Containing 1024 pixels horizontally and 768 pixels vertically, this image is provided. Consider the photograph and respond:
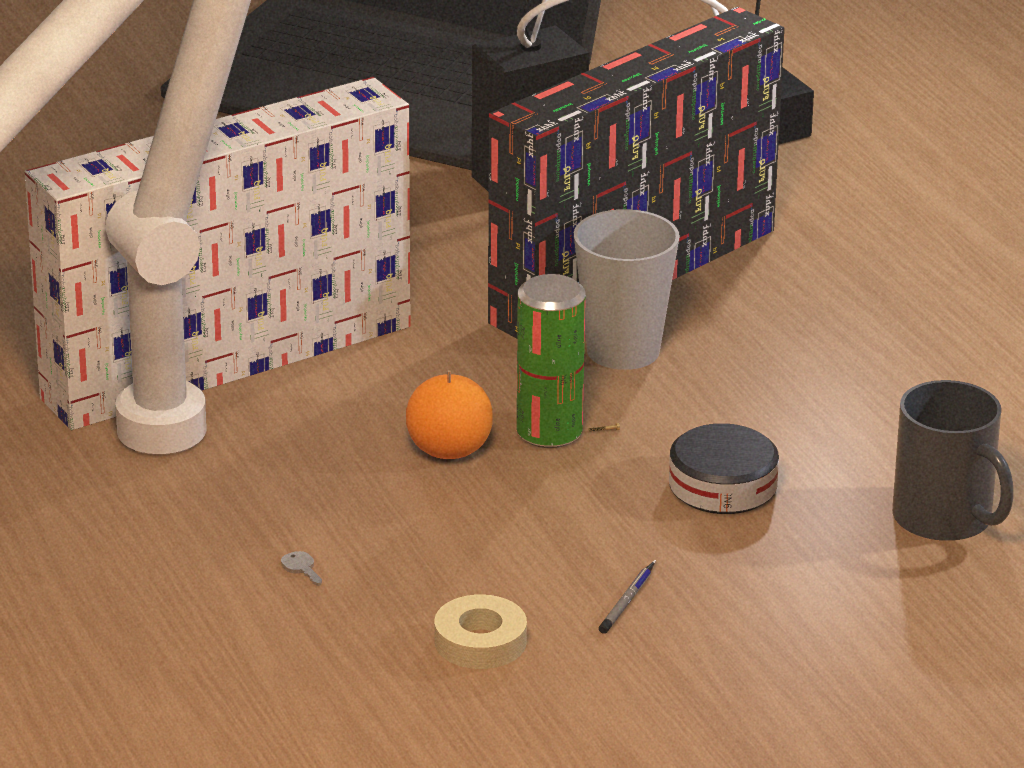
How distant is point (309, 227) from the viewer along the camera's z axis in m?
3.005

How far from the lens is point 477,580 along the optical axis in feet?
9.164

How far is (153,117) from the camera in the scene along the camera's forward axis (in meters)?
3.434

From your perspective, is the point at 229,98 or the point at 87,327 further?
the point at 229,98

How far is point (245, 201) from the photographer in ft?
9.704

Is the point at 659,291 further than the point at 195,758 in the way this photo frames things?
Yes

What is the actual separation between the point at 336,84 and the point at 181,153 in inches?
25.94

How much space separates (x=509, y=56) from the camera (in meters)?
3.246

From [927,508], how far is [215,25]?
0.654m

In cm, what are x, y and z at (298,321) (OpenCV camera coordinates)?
(-17.5, -5.1, 304.3)

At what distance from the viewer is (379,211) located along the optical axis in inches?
119.56

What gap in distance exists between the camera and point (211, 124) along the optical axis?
9.279ft

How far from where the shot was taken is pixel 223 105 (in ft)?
11.275

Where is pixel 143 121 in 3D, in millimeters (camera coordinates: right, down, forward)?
(-341, -243, 3427)

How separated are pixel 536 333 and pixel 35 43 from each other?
1.643 feet

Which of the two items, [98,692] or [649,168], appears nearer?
[98,692]

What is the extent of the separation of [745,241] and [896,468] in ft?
1.435
